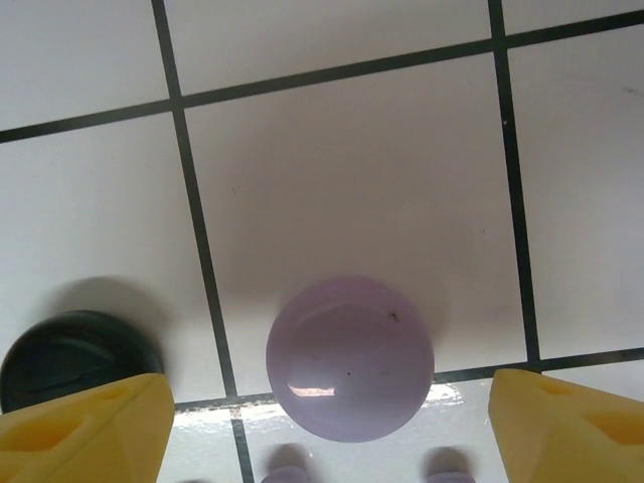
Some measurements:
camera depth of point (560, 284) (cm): 12.3
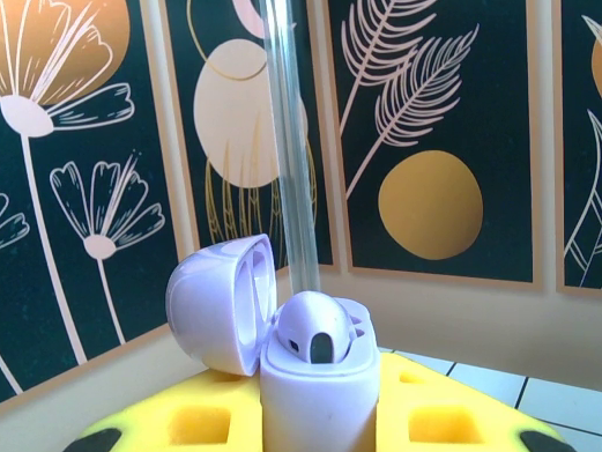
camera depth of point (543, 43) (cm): 59.1
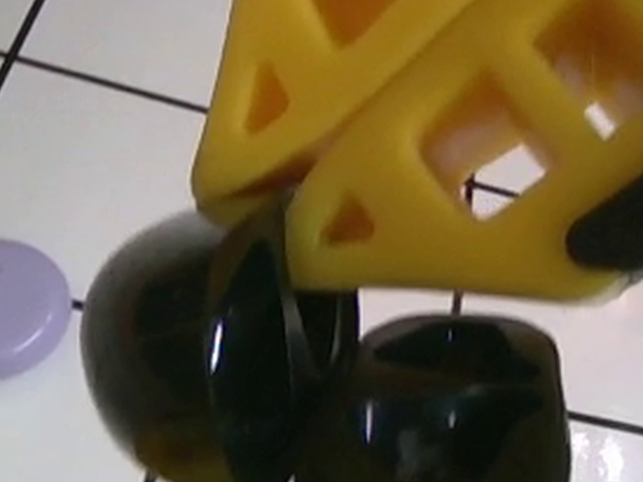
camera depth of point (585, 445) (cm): 36.2
